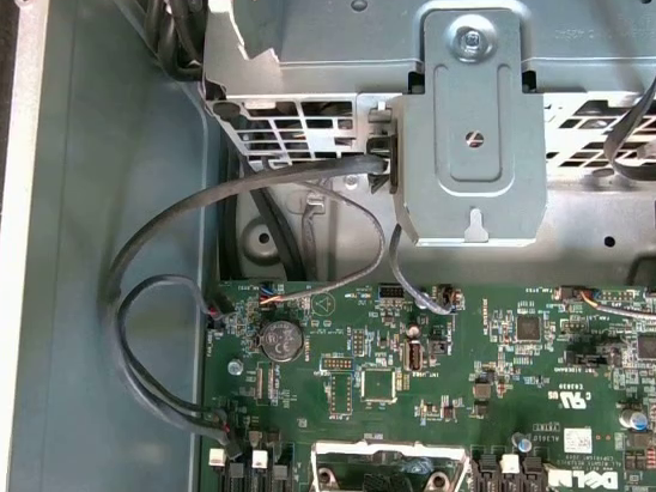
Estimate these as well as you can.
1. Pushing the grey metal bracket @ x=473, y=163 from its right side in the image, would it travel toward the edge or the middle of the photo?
the middle
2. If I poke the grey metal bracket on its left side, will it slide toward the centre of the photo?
no
